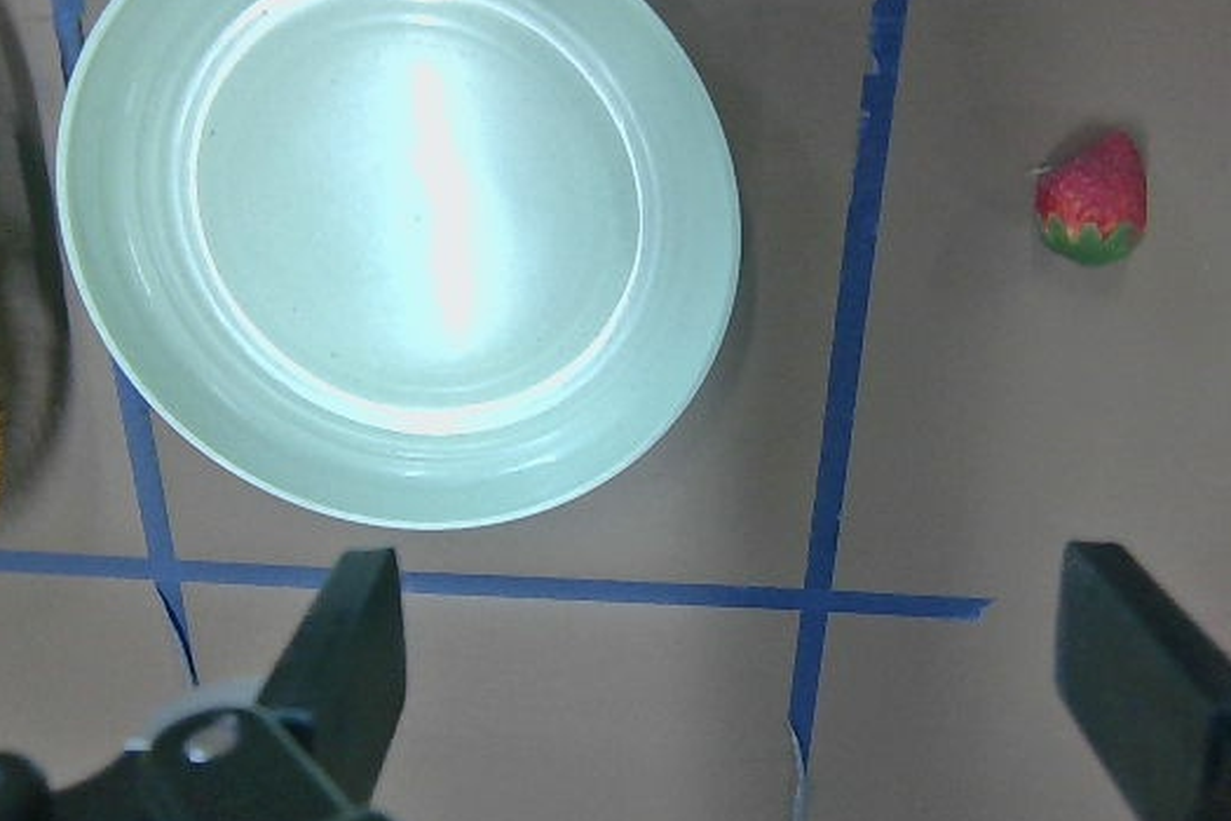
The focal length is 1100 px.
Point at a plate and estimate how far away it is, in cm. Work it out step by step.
Pixel: (399, 207)
Edge pixels: (59, 202), (737, 202)
Size in pixels = 737 - 59 = 678 px
Real size ≈ 19.4 cm
Depth = focal length · real size / size in pixels = 1100 · 19.4 / 678 = 31.5 cm
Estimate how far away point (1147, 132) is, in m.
0.322
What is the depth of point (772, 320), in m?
0.350
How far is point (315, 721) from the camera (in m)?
0.108
